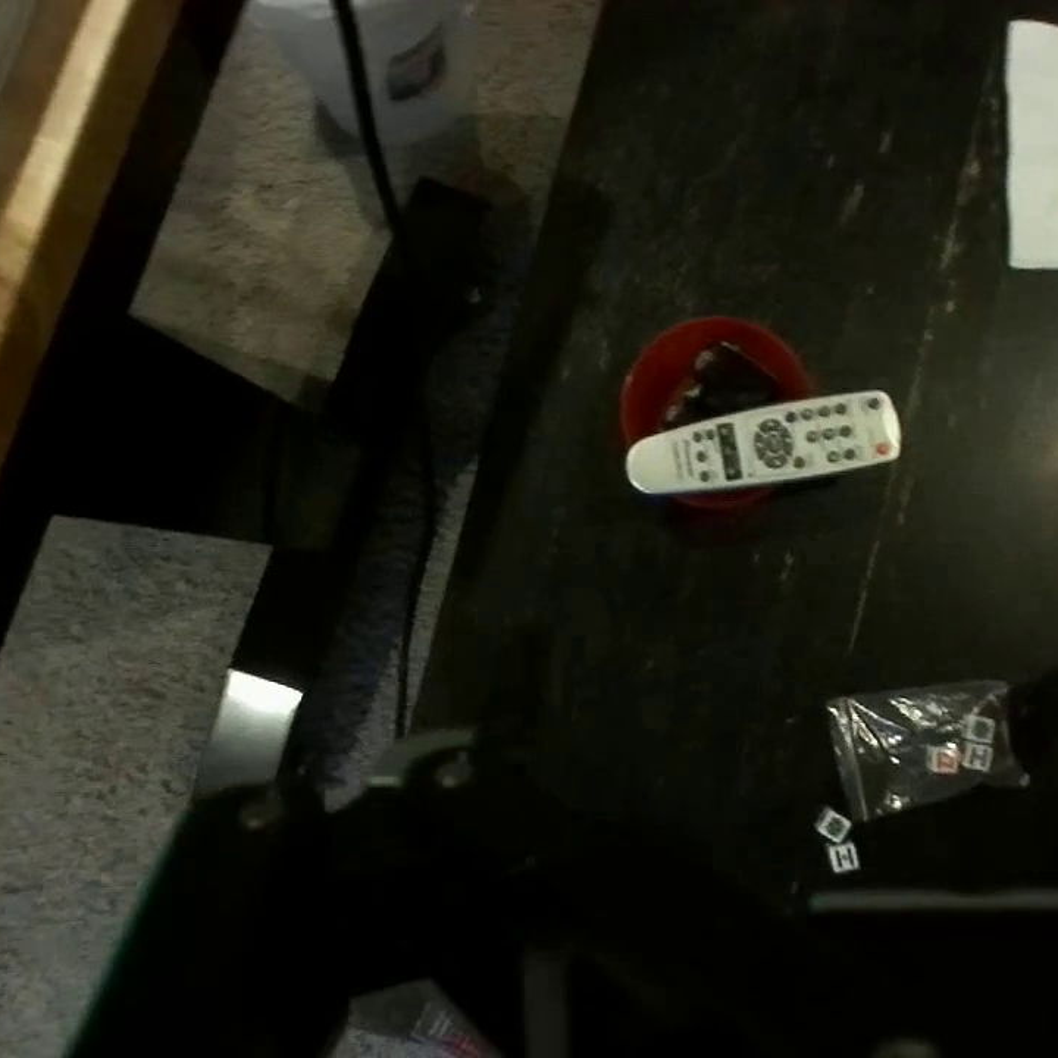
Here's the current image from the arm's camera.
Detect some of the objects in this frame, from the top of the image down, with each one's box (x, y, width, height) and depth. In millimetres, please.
1. red bowl: [620, 317, 193, 193]; 659 mm
2. white remote control: [626, 391, 275, 104]; 628 mm
3. clear plastic bag: [827, 682, 200, 141]; 703 mm

